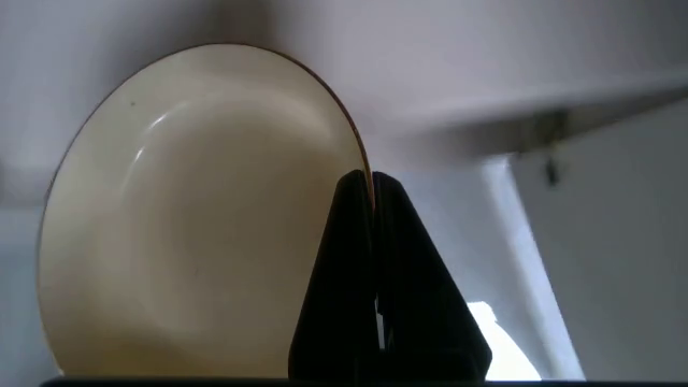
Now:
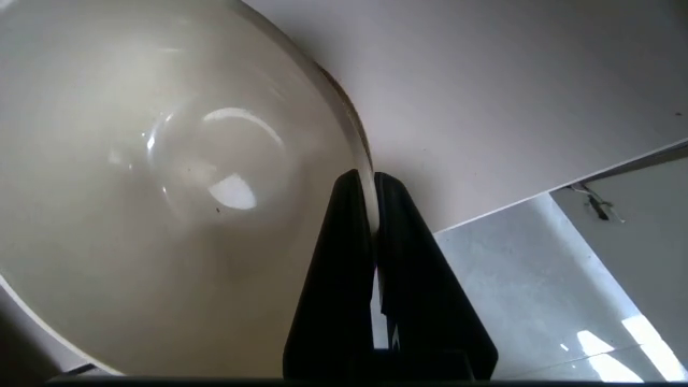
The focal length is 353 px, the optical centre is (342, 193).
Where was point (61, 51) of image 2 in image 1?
out of view
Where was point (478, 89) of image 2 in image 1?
out of view
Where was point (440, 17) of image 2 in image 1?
out of view
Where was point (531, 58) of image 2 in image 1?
out of view
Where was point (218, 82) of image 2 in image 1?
out of view
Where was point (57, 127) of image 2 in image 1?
out of view
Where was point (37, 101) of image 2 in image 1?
out of view
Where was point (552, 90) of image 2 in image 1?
out of view
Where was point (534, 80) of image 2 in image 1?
out of view
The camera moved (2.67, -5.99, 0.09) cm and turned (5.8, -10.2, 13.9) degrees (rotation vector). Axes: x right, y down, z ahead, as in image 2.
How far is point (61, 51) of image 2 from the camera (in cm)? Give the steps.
In image 1: out of view, so can't triangulate
Depth ≈ 12.1 cm
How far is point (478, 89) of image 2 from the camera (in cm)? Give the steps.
In image 1: out of view, so can't triangulate
Depth ≈ 15.3 cm
